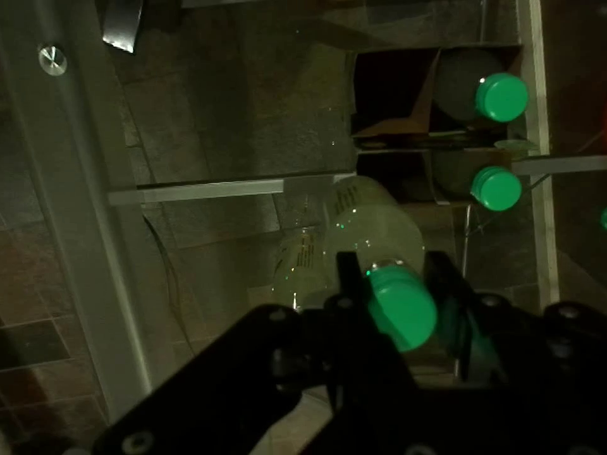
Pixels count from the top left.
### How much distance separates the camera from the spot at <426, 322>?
5.7 in from the camera.

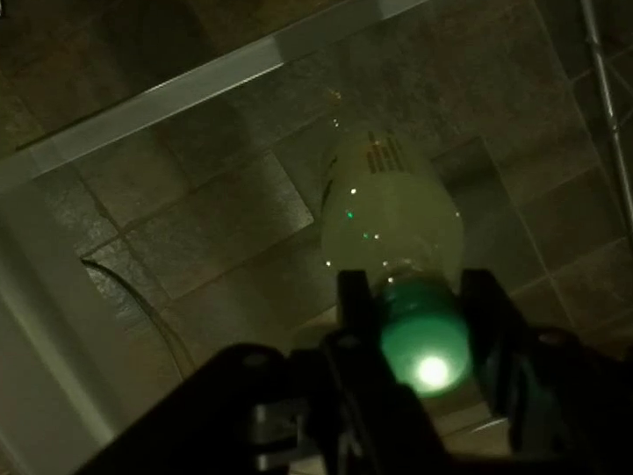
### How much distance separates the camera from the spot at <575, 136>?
42.6 in from the camera.

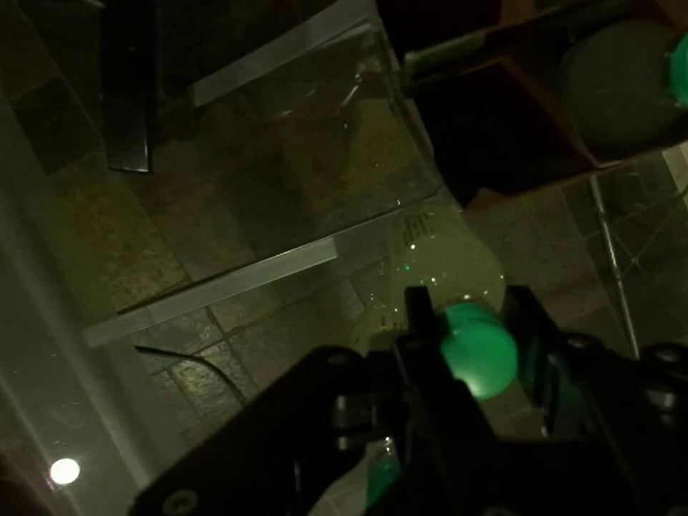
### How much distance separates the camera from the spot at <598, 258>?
41.6 in from the camera.

